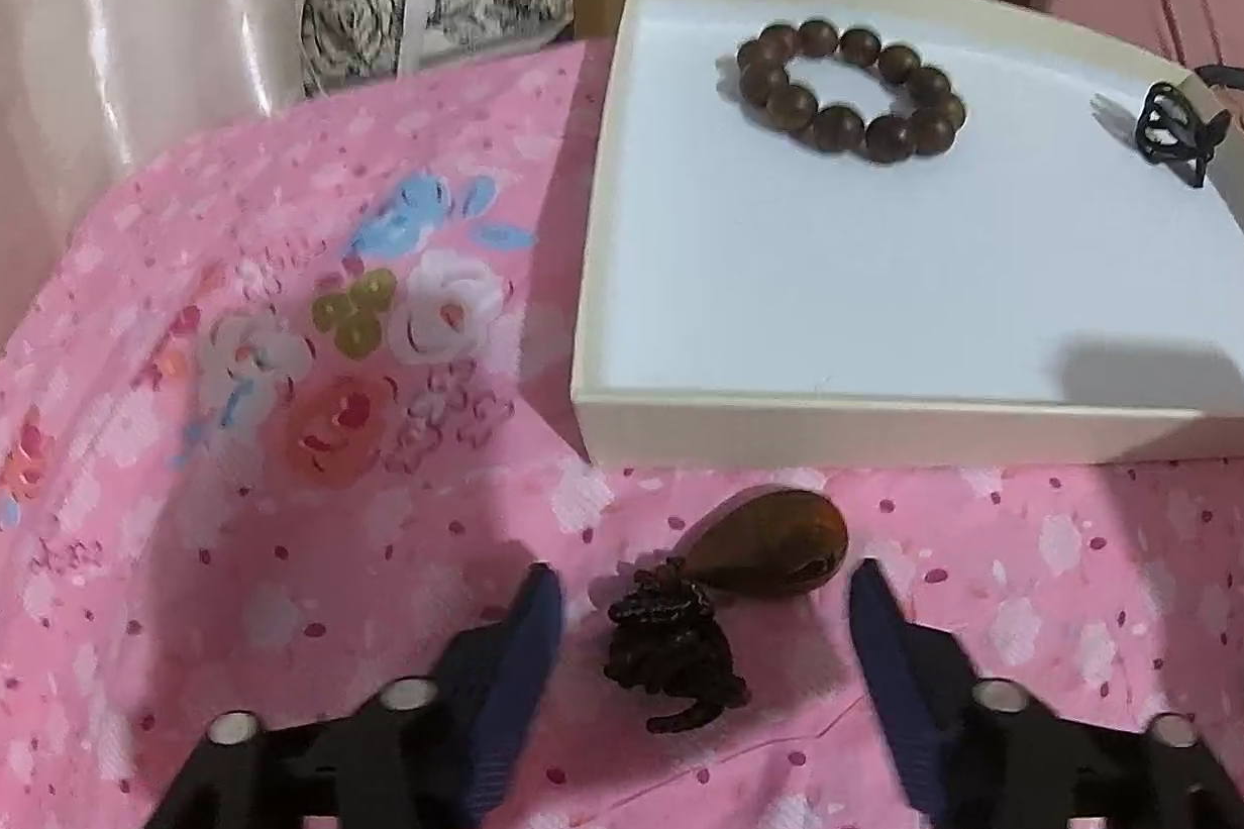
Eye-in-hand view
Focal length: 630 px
- The brown teardrop pendant located at (783, 541) width?
- Around 24 mm
- Work out whether the brown teardrop pendant located at (783, 541) or the white tray located at (1030, 295) is the more distant one.
- The white tray
- Actual length of the brown teardrop pendant located at (783, 541), please.
- Around 35 mm
